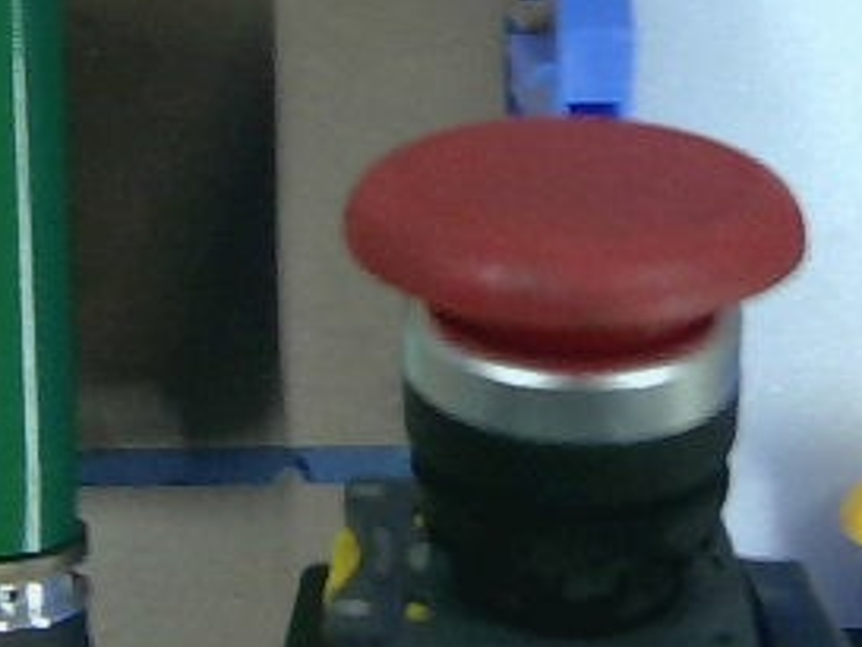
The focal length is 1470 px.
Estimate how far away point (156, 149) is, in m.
0.367
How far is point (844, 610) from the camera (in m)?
0.345
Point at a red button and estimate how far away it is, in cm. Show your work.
Location: (566, 241)
Opposite edges: (348, 241), (803, 241)
Size in pixels = 803 - 348 = 455 px
True size ~ 4.1 cm
Depth = focal length * true size / size in pixels = 1470 * 4.1 / 455 = 13.2 cm
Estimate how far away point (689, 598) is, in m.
0.138
